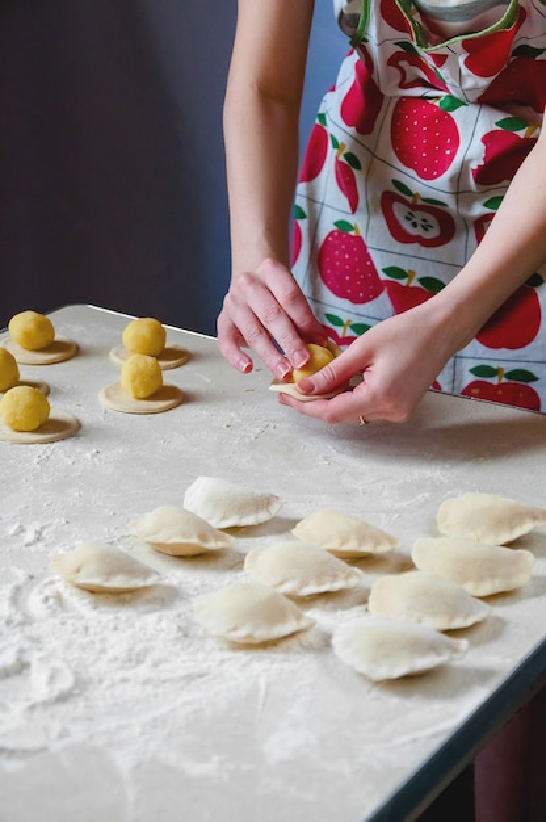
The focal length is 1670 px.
Range to the yellow potato filling ball at pixel 141,376? A rough figure will do.
Close to 1.5 metres.

Identify the one closer to the camera: the raw dumpling at pixel 394,648 or the surface at 406,397.
The raw dumpling at pixel 394,648.

Is it the dough circle at pixel 141,406 or the surface at 99,621 that's closer to the camera?
The surface at 99,621, I think.

What's the depth to the surface at 42,416? A rough figure will do.
About 1.4 metres from the camera.

If I'm looking through this camera, how far away is the surface at 470,701? A rough figure will do.
1.1 metres or so.

Length of the straight line joining the dough circle at pixel 141,406 and the raw dumpling at pixel 394,648? A rough figure will do.
Roughly 0.4 metres in a straight line.

